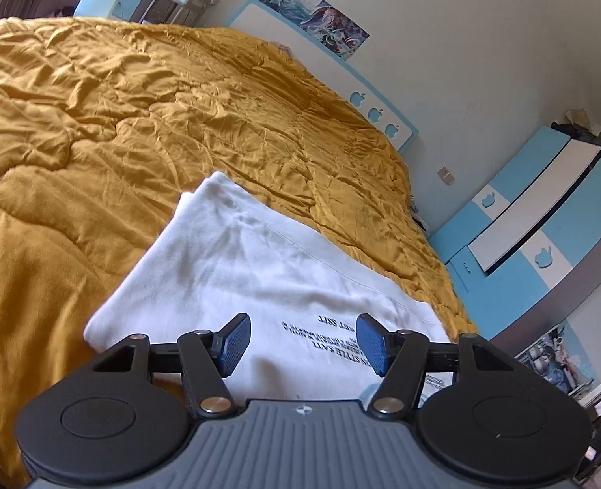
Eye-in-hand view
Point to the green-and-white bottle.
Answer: Not in frame.
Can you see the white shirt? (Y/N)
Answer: Y.
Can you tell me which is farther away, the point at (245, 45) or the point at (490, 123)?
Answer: point at (490, 123)
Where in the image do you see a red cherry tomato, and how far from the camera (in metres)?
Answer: Not in frame.
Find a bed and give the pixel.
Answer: (124, 116)
